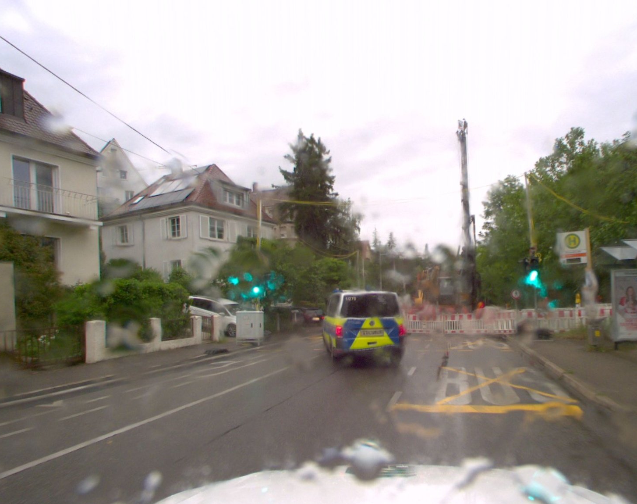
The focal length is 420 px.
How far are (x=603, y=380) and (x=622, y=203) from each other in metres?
9.80

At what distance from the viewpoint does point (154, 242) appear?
107ft

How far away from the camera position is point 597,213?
1650 centimetres

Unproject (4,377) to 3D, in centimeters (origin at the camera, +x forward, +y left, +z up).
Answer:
(1103, 743, -303)

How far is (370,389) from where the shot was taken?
25.1 feet

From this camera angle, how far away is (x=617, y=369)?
302 inches

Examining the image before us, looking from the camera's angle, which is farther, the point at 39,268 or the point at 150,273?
the point at 150,273

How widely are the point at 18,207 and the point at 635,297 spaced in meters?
21.0

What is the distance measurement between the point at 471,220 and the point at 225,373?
44.6m

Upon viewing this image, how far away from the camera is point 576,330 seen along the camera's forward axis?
1399 centimetres

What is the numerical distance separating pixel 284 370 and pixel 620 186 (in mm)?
8107

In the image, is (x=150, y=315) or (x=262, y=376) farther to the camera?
(x=150, y=315)

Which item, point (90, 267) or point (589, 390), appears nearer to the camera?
point (589, 390)

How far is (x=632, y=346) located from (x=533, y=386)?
5.91 m

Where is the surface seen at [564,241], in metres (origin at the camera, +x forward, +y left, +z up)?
(11.40, -7.03, 0.30)

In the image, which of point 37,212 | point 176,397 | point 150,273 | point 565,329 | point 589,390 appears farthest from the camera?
point 150,273

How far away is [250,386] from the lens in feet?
27.2

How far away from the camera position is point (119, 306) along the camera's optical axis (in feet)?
46.9

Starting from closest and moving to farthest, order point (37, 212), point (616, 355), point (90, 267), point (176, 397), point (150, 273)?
point (176, 397) → point (616, 355) → point (37, 212) → point (90, 267) → point (150, 273)

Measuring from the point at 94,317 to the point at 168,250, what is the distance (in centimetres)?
1966

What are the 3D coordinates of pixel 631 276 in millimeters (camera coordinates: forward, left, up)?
(10657, -8623, -621)

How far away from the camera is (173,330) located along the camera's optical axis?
627 inches

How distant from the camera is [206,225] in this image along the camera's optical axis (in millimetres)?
31861
